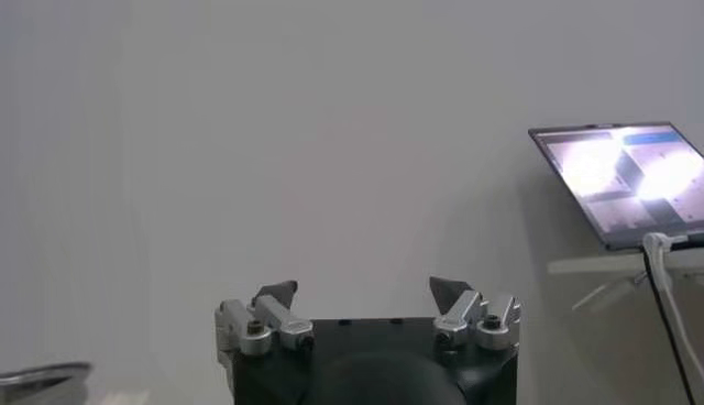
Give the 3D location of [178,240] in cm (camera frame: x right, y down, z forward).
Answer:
(-28.5, 5.4, 58.4)

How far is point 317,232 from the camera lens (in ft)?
2.087

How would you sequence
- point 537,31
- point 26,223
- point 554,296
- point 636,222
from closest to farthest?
point 26,223
point 636,222
point 554,296
point 537,31

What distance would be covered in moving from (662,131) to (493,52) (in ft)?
1.354

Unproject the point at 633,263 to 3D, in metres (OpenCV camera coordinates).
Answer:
(0.378, 0.077, 0.493)

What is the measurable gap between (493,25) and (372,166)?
0.442 metres

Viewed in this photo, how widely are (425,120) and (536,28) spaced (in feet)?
1.240

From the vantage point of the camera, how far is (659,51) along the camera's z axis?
90.0 centimetres

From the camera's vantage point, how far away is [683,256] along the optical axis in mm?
429

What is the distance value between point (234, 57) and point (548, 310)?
2.486 ft

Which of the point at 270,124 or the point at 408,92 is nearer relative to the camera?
the point at 270,124

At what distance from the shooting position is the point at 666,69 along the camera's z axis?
89.4 cm

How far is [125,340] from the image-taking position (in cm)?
54.3

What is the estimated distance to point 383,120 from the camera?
70.4cm

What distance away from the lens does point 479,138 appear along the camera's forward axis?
0.746 m

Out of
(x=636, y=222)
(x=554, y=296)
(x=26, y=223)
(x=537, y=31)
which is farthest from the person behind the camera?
(x=537, y=31)

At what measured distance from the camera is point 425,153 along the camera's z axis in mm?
712

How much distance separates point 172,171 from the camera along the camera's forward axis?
1.968 ft

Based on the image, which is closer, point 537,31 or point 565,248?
point 565,248

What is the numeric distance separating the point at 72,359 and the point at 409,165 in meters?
0.621

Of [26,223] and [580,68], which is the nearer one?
[26,223]

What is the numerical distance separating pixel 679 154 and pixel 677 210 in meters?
0.194

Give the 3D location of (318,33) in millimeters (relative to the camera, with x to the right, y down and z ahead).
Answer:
(-73, -334, 702)
